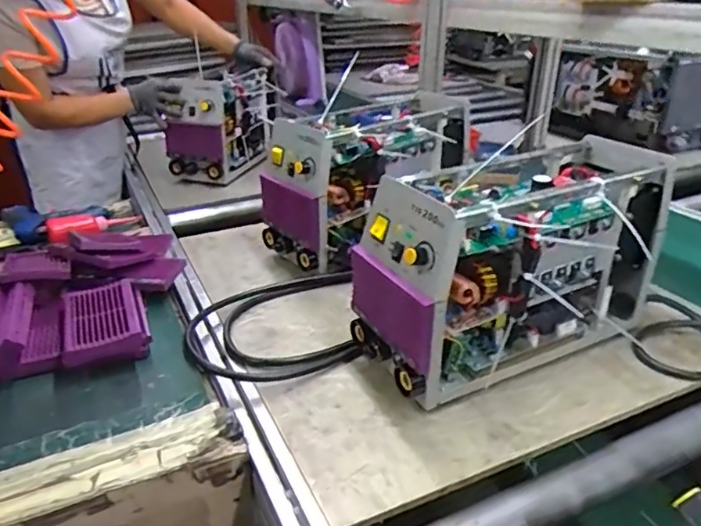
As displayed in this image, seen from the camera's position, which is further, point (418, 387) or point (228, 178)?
point (228, 178)

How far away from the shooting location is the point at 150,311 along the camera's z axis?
2.598 feet

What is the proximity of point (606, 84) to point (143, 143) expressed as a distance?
4.431 feet

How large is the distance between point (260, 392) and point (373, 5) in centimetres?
120.6

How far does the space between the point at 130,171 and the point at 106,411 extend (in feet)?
3.10

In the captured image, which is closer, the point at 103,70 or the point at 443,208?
the point at 443,208

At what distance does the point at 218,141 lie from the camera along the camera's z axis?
4.062 ft

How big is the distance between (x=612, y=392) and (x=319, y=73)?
1.93 metres

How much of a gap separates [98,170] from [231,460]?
104.9cm

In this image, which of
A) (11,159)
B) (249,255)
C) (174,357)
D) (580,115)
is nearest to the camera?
(174,357)

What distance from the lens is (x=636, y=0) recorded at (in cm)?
86.2

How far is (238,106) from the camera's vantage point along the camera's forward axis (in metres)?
1.35

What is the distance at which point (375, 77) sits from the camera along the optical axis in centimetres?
272.8

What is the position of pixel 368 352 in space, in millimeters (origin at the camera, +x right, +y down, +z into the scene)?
(21, 109, 671)

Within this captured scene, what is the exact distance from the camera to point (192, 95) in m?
1.23

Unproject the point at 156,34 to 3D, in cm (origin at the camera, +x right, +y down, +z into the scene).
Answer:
(-71.3, -83.9, 198.7)

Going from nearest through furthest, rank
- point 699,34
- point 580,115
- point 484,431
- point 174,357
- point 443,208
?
point 443,208, point 484,431, point 174,357, point 699,34, point 580,115

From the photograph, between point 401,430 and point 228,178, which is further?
point 228,178

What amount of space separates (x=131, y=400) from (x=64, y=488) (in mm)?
129

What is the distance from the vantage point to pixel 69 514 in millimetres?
505

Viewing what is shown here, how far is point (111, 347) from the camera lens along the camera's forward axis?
0.64 meters

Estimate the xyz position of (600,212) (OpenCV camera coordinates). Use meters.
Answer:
(0.291, -0.059, 0.667)

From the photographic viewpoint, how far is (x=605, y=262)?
0.72 metres
